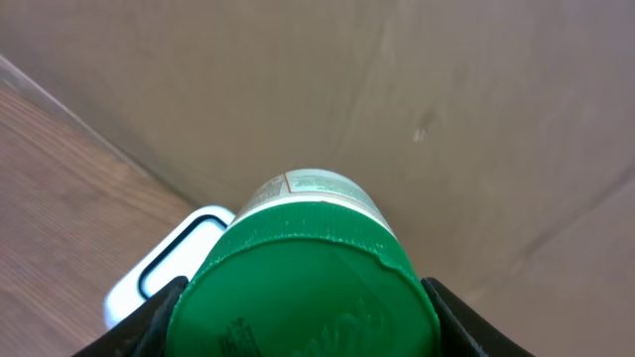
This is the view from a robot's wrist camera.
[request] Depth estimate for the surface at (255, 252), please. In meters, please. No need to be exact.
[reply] About 0.07m from the camera.
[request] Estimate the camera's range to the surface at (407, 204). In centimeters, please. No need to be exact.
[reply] 24cm, roughly.
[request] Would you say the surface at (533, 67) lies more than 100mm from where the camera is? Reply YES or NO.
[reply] YES.
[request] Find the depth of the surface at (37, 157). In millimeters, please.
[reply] I'd say 390mm.
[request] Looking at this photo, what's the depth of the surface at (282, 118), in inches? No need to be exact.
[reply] Looks like 10in.
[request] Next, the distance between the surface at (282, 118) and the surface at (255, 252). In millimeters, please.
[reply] Just about 197mm.
